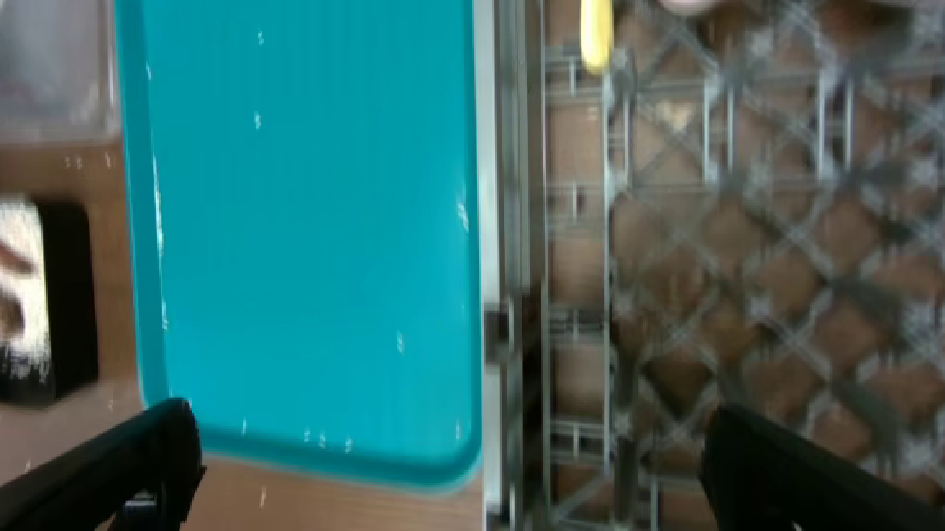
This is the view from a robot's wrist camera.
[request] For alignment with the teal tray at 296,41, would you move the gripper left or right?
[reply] left
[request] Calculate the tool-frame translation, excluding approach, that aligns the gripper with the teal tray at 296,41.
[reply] 4.4 in left; 1.5 in up
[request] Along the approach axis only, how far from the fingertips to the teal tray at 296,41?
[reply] 12.9 in
